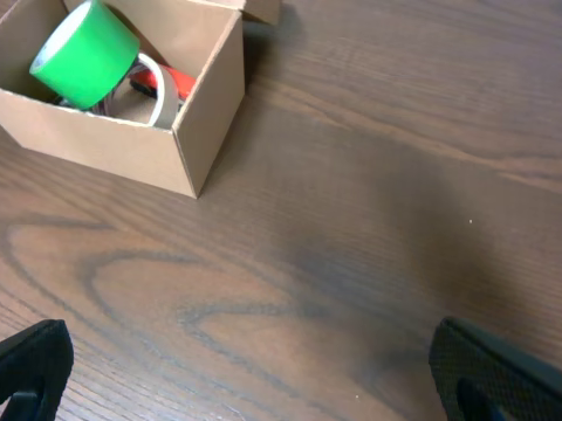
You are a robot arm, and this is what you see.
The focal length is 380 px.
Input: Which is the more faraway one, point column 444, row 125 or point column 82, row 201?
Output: Point column 444, row 125
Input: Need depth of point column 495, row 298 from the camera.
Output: About 0.316 metres
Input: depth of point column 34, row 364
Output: About 0.077 metres
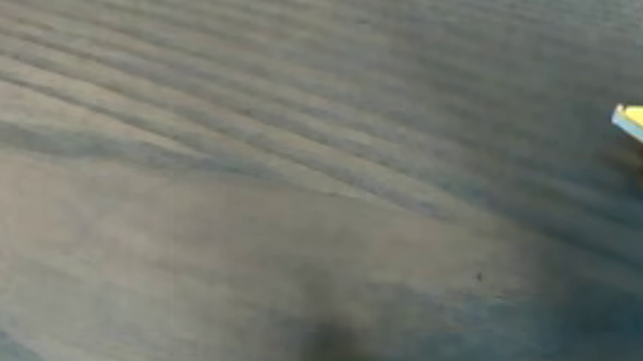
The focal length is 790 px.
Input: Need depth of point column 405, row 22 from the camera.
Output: About 0.253 metres
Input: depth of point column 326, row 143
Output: About 0.236 metres
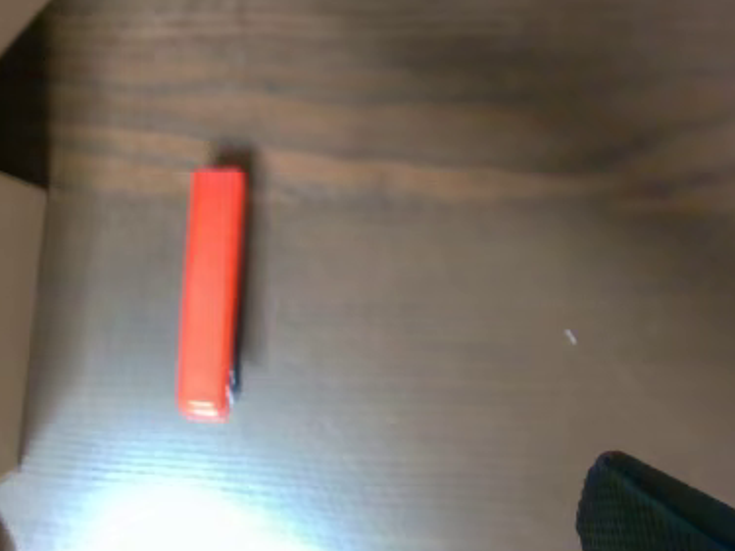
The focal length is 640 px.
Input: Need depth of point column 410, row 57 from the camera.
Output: About 0.297 metres
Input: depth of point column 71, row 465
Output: About 0.279 metres
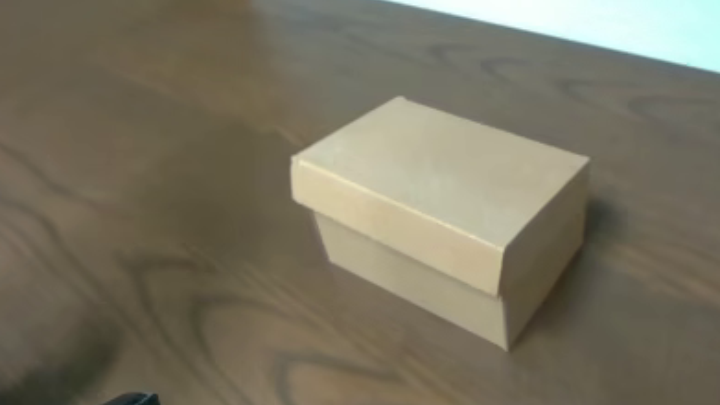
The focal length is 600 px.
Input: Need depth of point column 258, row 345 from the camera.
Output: About 0.514 metres
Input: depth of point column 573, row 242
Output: About 0.489 metres
